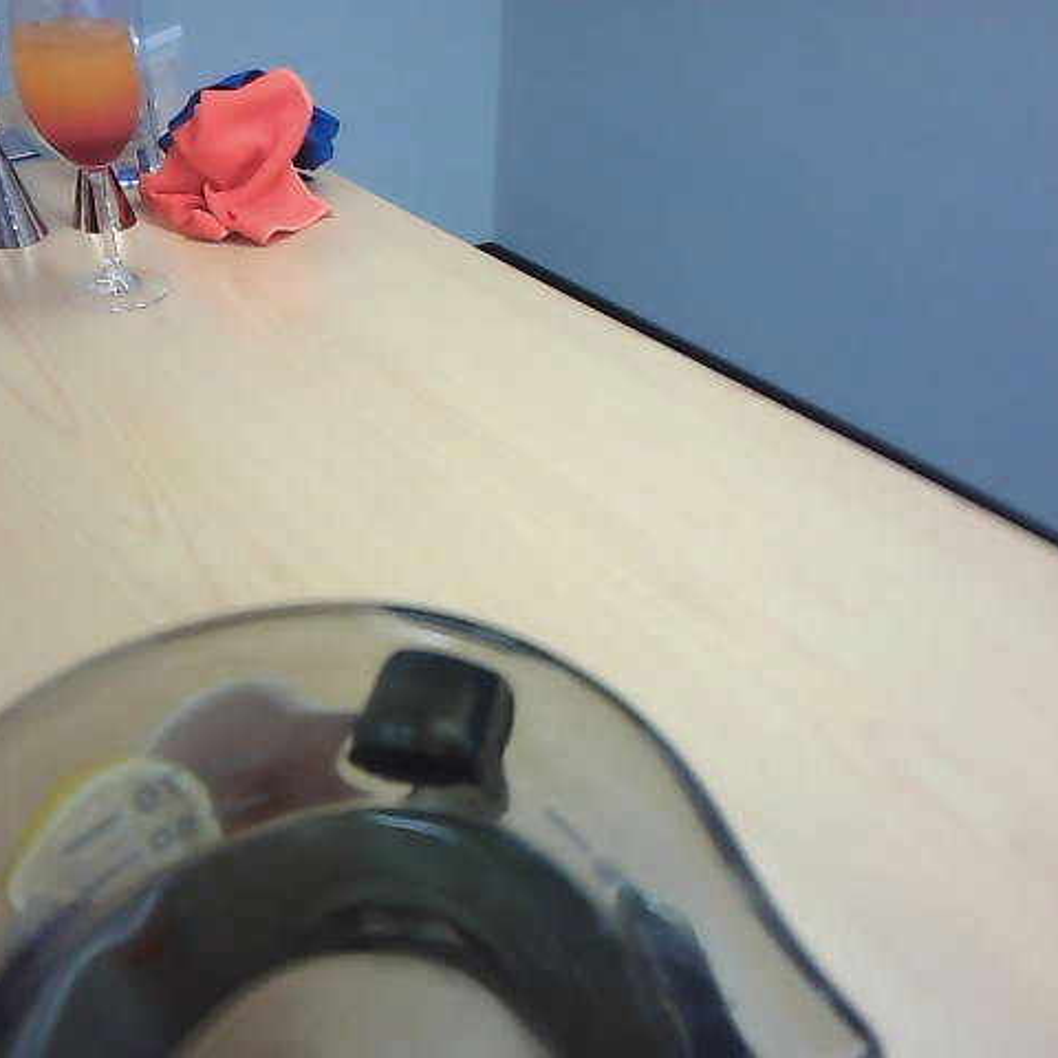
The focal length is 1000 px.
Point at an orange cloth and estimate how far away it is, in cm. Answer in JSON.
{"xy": [236, 155], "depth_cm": 85.0}
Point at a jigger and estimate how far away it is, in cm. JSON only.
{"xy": [5, 203], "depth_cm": 81.4}
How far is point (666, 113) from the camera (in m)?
2.059
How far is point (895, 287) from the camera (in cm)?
170.9
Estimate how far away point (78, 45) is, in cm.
65.2
